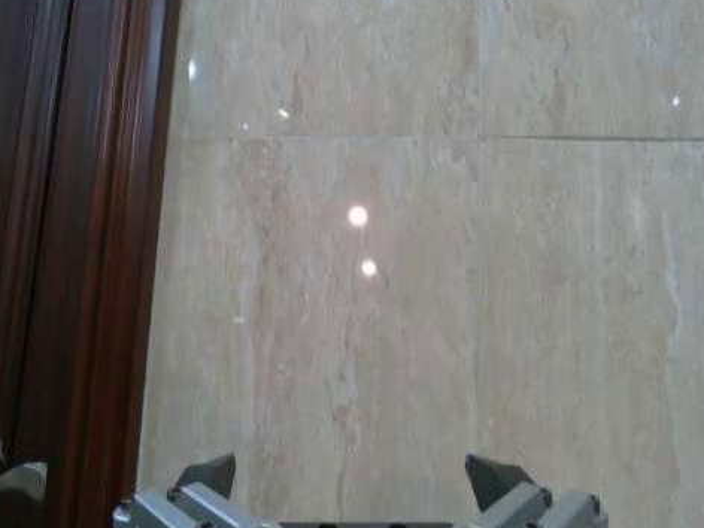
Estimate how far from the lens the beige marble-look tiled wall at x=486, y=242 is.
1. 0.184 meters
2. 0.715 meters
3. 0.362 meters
3

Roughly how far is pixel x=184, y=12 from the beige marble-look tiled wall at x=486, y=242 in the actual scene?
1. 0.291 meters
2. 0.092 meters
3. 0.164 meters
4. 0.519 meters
1

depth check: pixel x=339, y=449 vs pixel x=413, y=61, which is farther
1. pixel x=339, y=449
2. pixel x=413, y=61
2

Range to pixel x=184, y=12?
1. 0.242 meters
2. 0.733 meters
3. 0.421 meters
3

